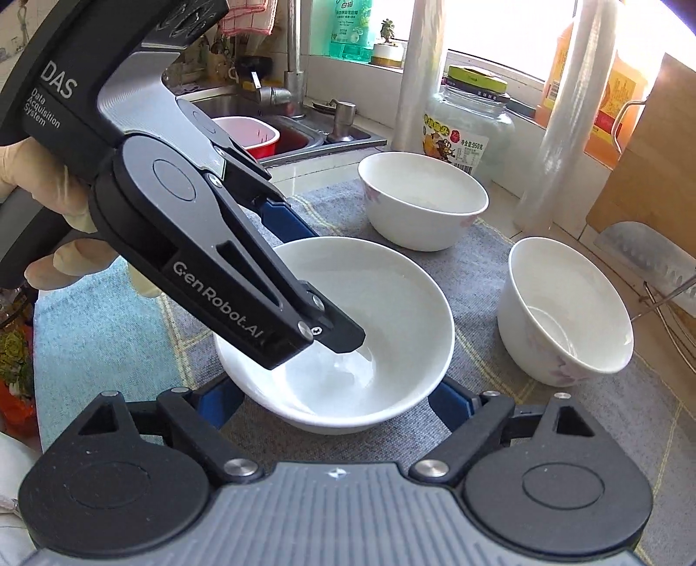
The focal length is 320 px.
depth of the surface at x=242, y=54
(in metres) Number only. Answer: 0.725
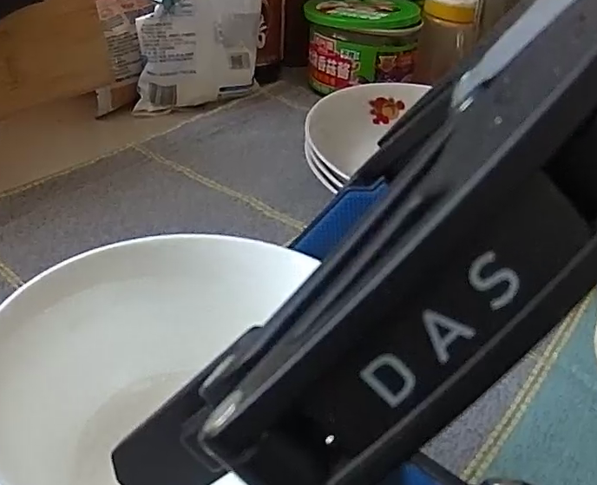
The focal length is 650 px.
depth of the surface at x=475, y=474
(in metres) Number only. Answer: 0.254
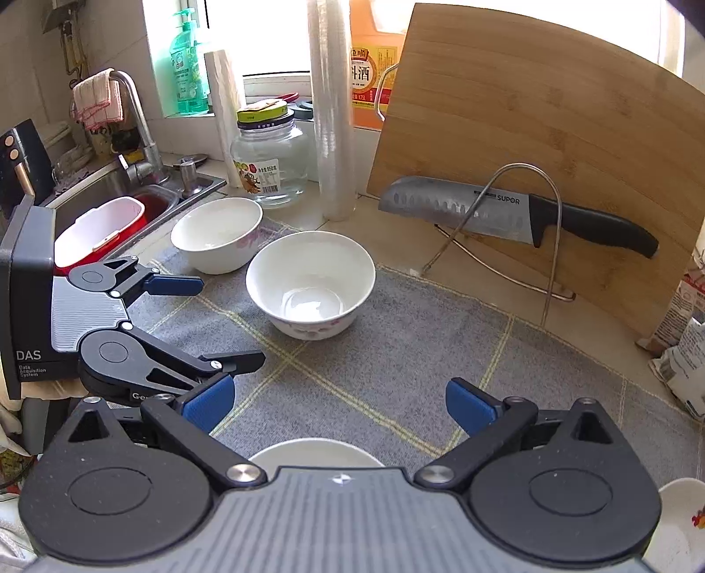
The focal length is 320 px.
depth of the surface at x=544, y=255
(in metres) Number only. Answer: 0.261
